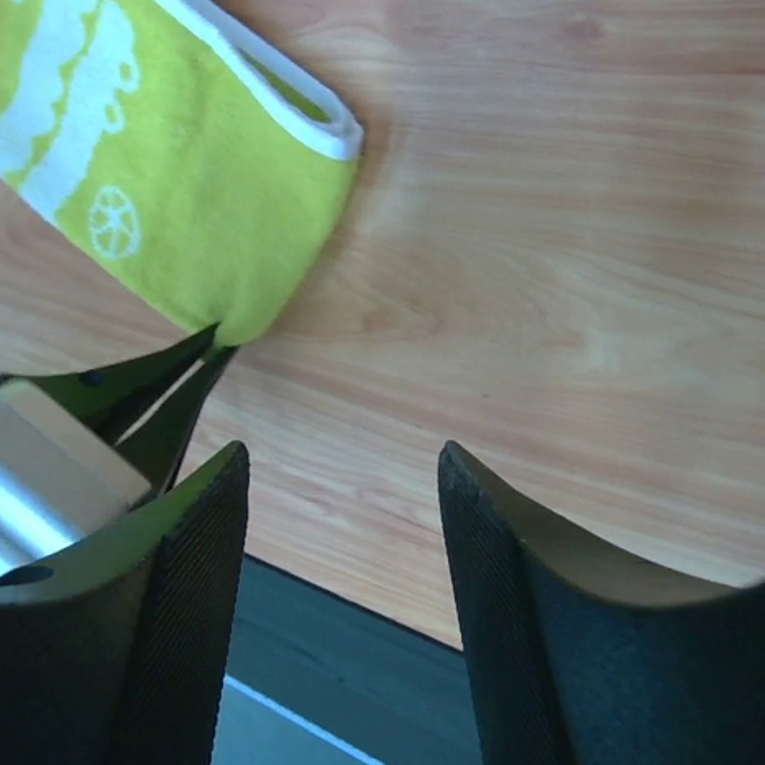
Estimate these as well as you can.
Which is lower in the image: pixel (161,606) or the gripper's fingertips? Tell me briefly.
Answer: In the image, pixel (161,606) appears lower than the gripper's fingertips.
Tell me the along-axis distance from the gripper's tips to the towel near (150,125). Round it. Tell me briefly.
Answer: Approximately 0.14 m.
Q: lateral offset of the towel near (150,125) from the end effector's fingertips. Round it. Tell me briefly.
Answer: Maybe 0.07 m to the left.
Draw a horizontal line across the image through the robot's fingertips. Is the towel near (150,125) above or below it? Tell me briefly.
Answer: In the image, the towel near (150,125) is above the robot's fingertips.
